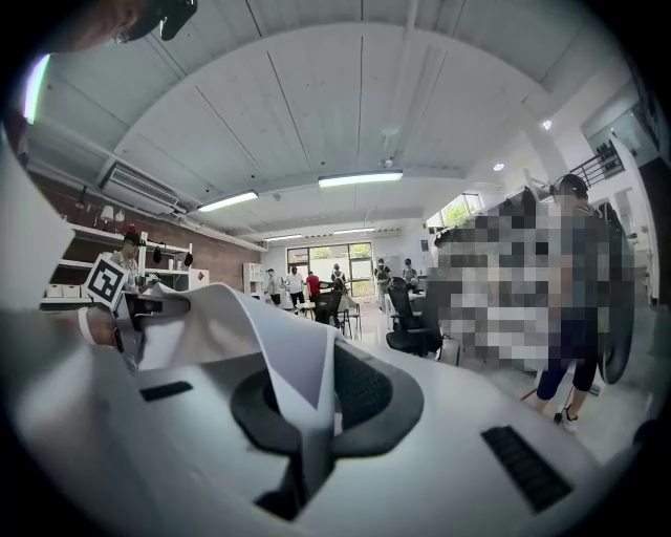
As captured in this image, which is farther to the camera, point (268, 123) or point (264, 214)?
point (264, 214)

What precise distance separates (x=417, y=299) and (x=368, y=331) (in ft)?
4.096

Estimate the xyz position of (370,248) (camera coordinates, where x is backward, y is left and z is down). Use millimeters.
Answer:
(-5186, -1210, -485)

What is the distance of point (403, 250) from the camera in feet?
16.692

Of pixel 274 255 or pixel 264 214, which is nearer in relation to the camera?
pixel 264 214

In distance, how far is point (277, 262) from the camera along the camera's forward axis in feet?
17.690

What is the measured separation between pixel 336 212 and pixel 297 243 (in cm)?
201.7

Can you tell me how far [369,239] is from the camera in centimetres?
526.9

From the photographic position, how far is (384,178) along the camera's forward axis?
1.984 meters

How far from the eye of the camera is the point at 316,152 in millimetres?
1878

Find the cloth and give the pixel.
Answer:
(262, 336)

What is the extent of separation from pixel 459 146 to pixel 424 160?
23.02 inches

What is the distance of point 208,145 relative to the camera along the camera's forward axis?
1368 millimetres

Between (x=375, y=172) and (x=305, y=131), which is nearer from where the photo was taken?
(x=305, y=131)

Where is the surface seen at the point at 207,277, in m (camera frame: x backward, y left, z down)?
(-2.881, 2.765, 0.325)

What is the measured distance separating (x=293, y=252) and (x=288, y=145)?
12.472 ft

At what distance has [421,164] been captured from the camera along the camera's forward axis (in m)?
2.090

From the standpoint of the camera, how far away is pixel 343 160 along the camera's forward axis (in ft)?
6.832
